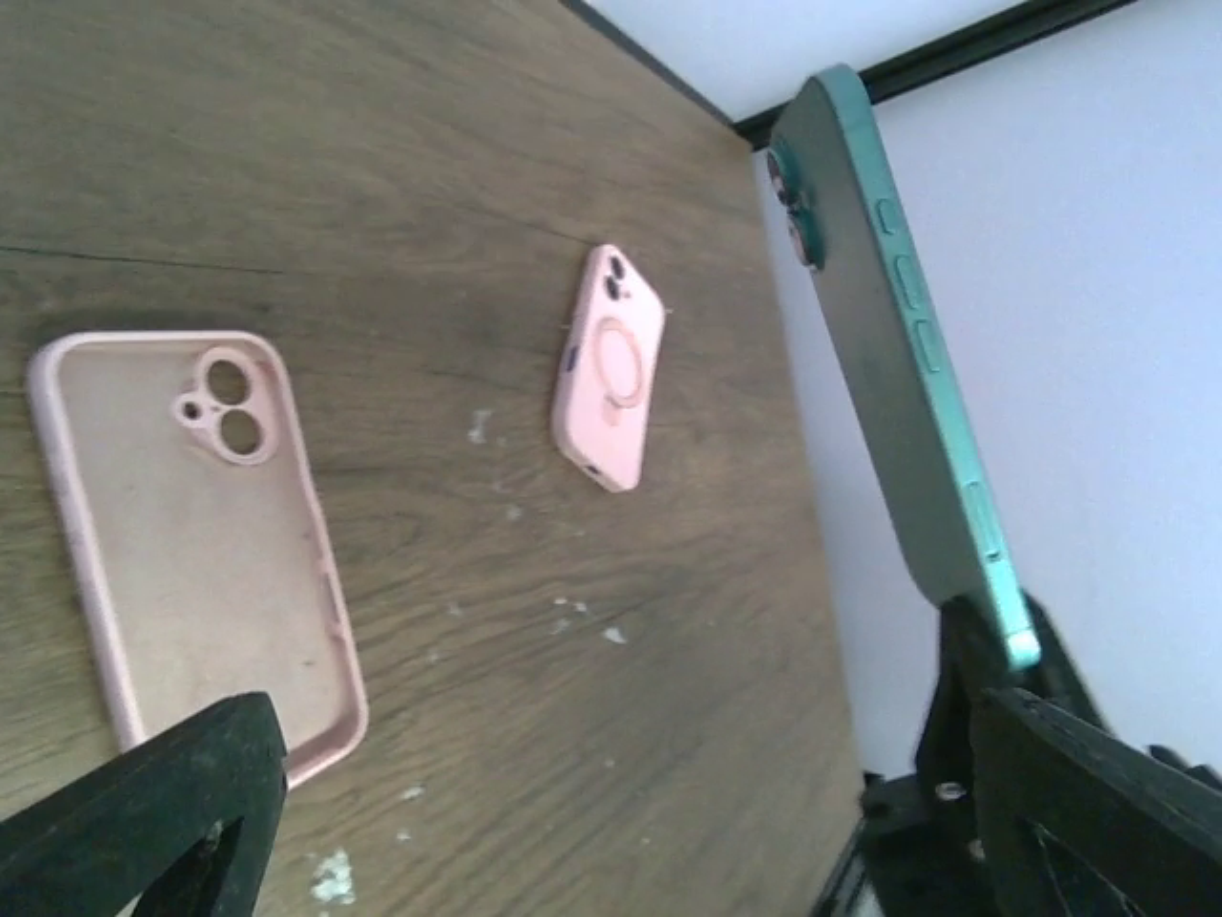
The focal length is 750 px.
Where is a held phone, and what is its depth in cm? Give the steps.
Pixel: (898, 363)
Edge pixels: (803, 86), (962, 595)
Span in pixels = √((962 − 803)² + (595 − 86)²) = 533 px
True span ≈ 12.6 cm
Distance from the camera = focal length × true span ÷ span in pixels = 750 × 12.6 ÷ 533 = 17.7 cm
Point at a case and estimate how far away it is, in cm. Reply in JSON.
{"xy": [191, 535], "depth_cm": 23.8}
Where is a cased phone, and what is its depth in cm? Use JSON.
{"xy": [611, 363], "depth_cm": 45.8}
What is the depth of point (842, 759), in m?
0.731
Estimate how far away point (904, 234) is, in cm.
15.6
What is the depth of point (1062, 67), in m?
0.694
